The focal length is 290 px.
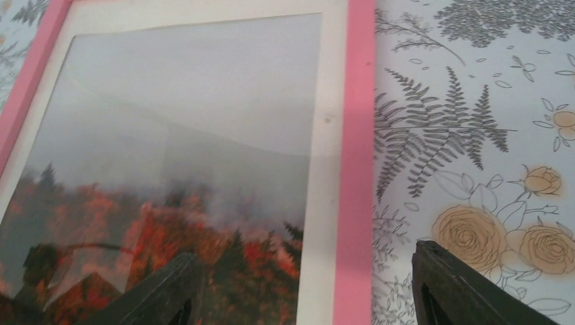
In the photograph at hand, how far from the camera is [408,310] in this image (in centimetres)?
16.8

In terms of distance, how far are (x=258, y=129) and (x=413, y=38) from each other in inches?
5.49

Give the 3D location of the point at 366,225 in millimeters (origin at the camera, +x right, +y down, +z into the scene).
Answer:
(47, 37, 178)

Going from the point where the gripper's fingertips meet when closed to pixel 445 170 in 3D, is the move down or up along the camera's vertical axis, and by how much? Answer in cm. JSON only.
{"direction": "up", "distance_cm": 3.0}

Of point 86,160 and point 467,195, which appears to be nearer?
point 467,195

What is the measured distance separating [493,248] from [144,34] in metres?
0.341

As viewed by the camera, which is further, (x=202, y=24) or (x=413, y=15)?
(x=202, y=24)

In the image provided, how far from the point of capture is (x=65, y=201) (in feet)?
0.774

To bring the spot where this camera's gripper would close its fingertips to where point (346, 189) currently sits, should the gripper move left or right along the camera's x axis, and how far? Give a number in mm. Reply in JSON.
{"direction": "right", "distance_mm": 36}

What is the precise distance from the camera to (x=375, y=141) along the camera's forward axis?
8.02 inches

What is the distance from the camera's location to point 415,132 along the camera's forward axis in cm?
20.0

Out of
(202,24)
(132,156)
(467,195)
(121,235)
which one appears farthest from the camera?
(202,24)

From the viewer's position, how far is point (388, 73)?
0.219 m

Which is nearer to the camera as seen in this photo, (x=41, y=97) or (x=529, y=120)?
(x=529, y=120)

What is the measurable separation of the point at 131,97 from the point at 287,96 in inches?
5.82

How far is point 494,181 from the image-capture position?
0.179m

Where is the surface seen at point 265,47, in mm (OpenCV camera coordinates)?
(-20, -100, 246)

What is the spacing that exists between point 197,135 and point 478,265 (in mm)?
214

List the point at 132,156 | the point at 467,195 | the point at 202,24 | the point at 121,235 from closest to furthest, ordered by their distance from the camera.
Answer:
the point at 467,195, the point at 121,235, the point at 132,156, the point at 202,24

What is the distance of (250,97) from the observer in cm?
23.8

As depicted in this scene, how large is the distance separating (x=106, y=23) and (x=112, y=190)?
0.198 meters

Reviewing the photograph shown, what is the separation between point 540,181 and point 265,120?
185 mm

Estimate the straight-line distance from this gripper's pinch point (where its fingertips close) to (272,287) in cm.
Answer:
9.9

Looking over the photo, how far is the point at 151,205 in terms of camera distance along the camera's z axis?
221 mm

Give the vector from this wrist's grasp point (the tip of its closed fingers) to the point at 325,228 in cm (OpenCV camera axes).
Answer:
(2.2, 0.8, 9.8)

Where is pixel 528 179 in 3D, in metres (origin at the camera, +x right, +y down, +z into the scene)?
(0.146, 0.008, 0.176)

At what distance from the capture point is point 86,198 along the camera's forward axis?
233 millimetres
